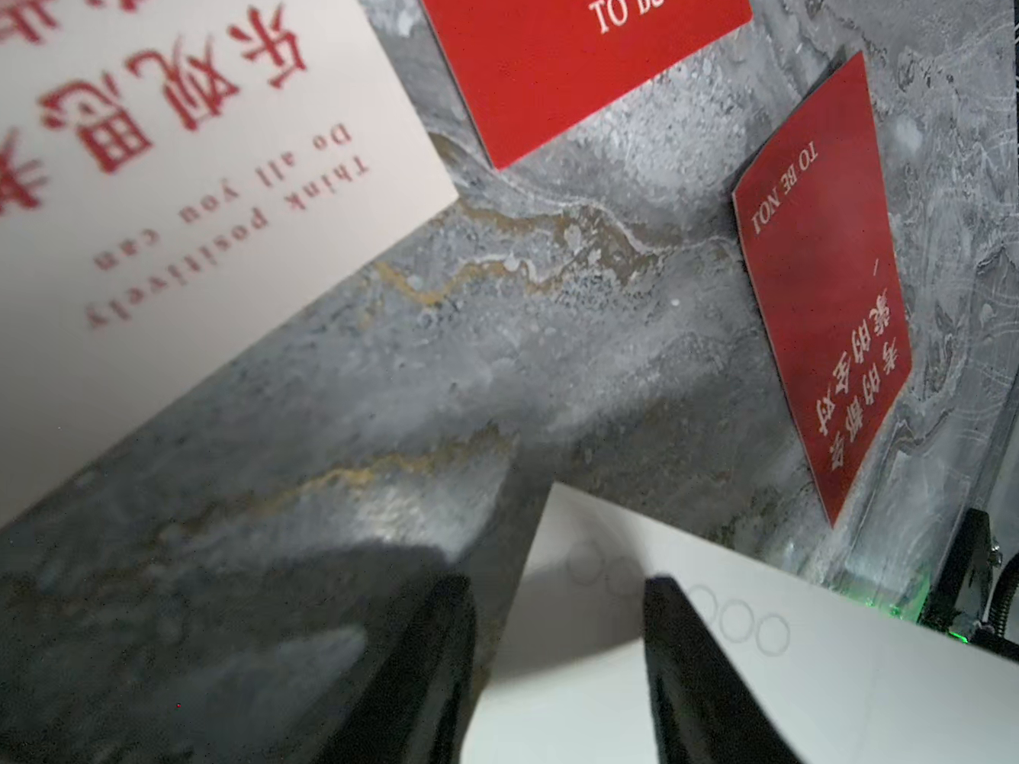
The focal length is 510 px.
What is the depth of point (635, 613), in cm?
9.7
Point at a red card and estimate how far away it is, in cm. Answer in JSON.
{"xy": [812, 194], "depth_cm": 16.6}
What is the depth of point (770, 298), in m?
0.154
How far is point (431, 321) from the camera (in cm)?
8.7
